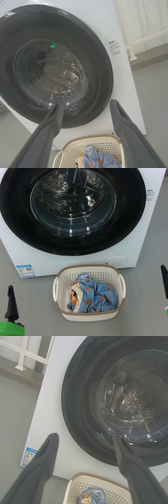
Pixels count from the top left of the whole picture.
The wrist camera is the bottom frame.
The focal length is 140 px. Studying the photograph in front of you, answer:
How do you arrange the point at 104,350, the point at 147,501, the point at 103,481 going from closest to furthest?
the point at 147,501 → the point at 104,350 → the point at 103,481

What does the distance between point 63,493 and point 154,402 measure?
1.640 ft

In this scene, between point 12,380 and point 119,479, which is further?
point 12,380

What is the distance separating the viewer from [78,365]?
35.5 cm

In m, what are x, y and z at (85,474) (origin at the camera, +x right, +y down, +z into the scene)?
(0.006, 0.208, 0.541)

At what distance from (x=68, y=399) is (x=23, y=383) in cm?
98.9

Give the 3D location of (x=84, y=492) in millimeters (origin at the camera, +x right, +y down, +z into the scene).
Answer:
(4, 294, 570)

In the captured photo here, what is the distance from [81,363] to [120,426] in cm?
27.2

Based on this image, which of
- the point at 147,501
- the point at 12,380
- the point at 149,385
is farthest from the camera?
the point at 12,380

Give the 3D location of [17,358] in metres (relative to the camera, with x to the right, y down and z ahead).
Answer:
(-0.600, -0.561, 1.295)

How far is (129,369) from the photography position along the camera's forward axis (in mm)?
405

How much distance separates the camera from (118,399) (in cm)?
46.6

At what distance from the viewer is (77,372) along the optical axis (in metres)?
0.364

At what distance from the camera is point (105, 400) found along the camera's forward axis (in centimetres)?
45.6

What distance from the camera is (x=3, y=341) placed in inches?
46.34

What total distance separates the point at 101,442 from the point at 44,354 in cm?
105.6

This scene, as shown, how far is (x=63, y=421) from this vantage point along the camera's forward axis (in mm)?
468

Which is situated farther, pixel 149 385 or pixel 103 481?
pixel 103 481

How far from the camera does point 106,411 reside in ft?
1.565

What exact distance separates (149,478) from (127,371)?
395 millimetres

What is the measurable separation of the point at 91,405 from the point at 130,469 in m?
0.372

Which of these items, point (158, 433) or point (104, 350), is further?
point (158, 433)

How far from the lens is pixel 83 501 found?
1.620ft
